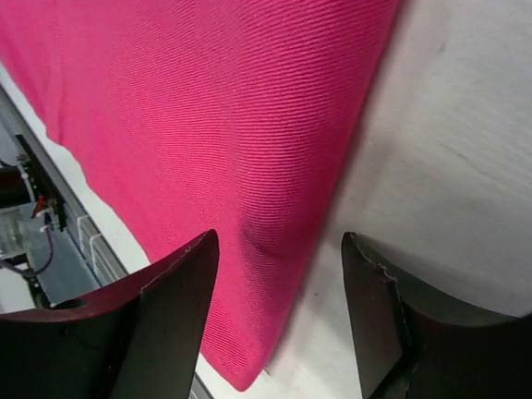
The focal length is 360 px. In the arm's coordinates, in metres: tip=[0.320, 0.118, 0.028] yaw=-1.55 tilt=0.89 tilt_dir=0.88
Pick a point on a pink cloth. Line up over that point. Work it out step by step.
Pink cloth: pixel (204, 94)
Where the gripper would land: (280, 241)
Offset right in the picture: about -0.052 m
Offset up in the picture: about 0.055 m
Picture right, in the arm's axes = (cos(yaw), sin(yaw)) = (cos(-1.55), sin(-1.55)) = (0.021, -1.000)
Picture up, in the arm's axes = (-sin(yaw), cos(yaw)) = (1.000, 0.021)
Move = offset right * picture right + offset up * picture up = -0.052 * (0.021, -1.000) + 0.055 * (1.000, 0.021) = (0.054, 0.053) m
New position = tip + move = (0.320, 0.118) + (0.054, 0.053) = (0.374, 0.171) m
Distance to move = sqrt(0.054^2 + 0.053^2) = 0.076 m
Lined up before the move (within 0.02 m)? 0.076 >= 0.02, so no
